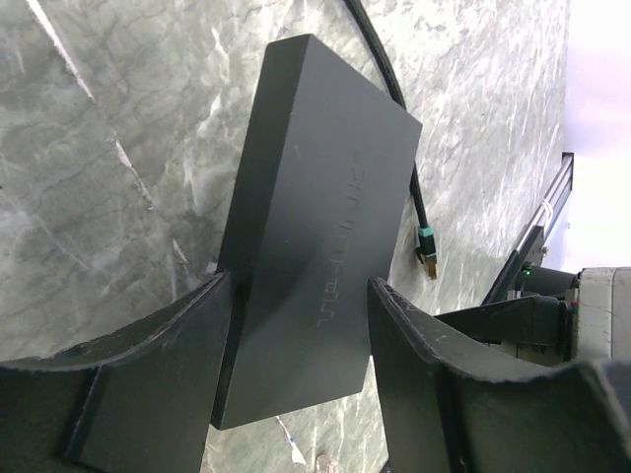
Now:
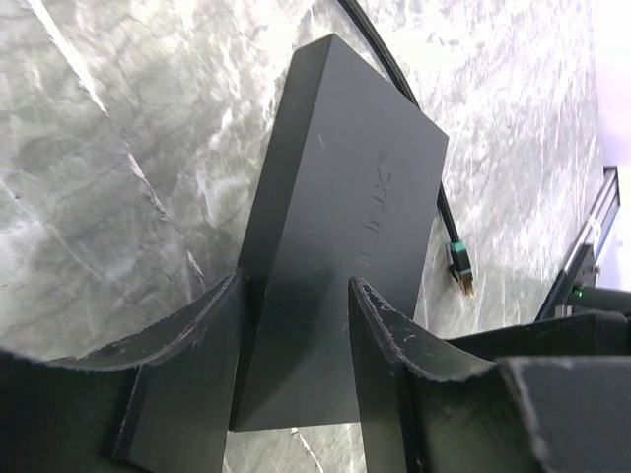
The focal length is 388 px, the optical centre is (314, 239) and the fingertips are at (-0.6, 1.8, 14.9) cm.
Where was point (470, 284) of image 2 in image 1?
[434, 266]
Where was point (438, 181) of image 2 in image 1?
[410, 170]
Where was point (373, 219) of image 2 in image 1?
[347, 218]
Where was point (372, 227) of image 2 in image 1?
[346, 226]
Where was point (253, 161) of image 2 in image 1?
[240, 149]
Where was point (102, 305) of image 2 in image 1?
[89, 293]
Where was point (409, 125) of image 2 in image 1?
[384, 122]
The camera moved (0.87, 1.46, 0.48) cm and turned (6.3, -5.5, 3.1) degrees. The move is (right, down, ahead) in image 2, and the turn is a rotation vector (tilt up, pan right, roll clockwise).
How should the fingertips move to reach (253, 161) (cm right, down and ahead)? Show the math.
In image 1: (240, 149)
Lens distortion: small
Without the rotation = (240, 149) rotated by (-6.3, 5.5, -3.1) degrees = (276, 197)
Shift in y = 197 − 161 = 36 px
Pixels from centre = 197 − 239 = -42 px
Depth = (focal length × move down − pixels from centre × move ahead) / shift = (388 × 1.46 − (-42) × 0.48) / 36 = (566.48 − (-20.16)) / 36 = 586.64 / 36 = 16.3 cm
Right of the camera = (x − centre x) × depth / focal length = (253 − 314) × 16.3 / 388 = -2.6 cm
Down from the camera = (y − centre y) × depth / focal length = (161 − 239) × 16.3 / 388 = -3.3 cm
Offset = (right, down, depth) − fingertips = (-2.6, -3.3, 16.3) − (-0.6, 1.8, 14.9) = (-2.0, -5.1, 1.4) cm
Would the fingertips close on that exact spot? no
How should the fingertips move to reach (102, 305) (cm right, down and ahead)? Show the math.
In image 1: (89, 293)
Lens distortion: small
Without the rotation = (89, 293) rotated by (-6.3, 5.5, -3.1) degrees = (136, 344)
Shift in y = 344 − 305 = 39 px
Pixels from centre = 344 − 239 = 105 px
Depth = (focal length × move down − pixels from centre × move ahead) / shift = (388 × 1.46 − 105 × 0.48) / 39 = (566.48 − 50.4) / 39 = 516.08 / 39 = 13.2 cm
Right of the camera = (x − centre x) × depth / focal length = (102 − 314) × 13.2 / 388 = -7.2 cm
Down from the camera = (y − centre y) × depth / focal length = (305 − 239) × 13.2 / 388 = 2.2 cm
Offset = (right, down, depth) − fingertips = (-7.2, 2.2, 13.2) − (-0.6, 1.8, 14.9) = (-6.6, 0.4, -1.7) cm
Would the fingertips close on that exact spot? no
